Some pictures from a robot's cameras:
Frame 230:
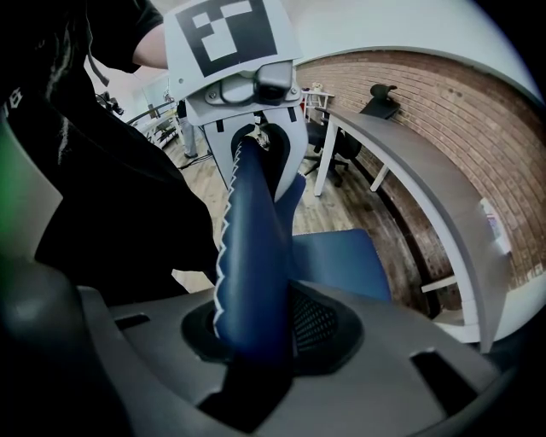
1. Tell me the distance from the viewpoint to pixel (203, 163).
1621 millimeters
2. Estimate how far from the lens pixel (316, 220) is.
1015 millimeters
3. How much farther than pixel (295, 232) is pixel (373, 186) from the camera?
173 millimeters
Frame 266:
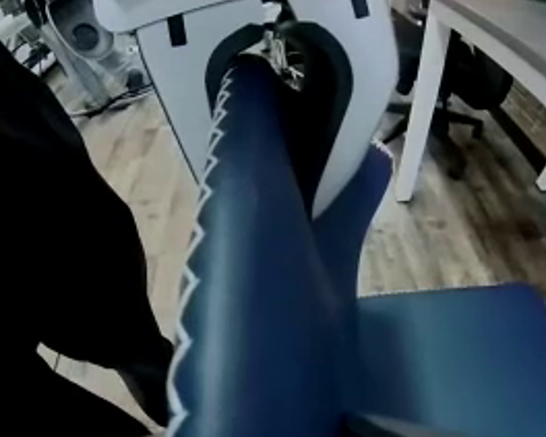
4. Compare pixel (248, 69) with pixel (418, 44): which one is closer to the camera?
Pixel (248, 69)
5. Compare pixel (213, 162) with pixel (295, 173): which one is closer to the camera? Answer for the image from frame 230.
Pixel (295, 173)
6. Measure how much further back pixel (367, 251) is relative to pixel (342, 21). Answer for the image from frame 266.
887 millimeters
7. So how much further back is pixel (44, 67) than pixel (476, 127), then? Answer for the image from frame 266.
1325 millimeters
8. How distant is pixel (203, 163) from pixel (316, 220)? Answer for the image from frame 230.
1687 millimeters
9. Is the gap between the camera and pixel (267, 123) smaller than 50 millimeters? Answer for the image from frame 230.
No
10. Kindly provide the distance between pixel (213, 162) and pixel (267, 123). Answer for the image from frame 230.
1856 millimeters
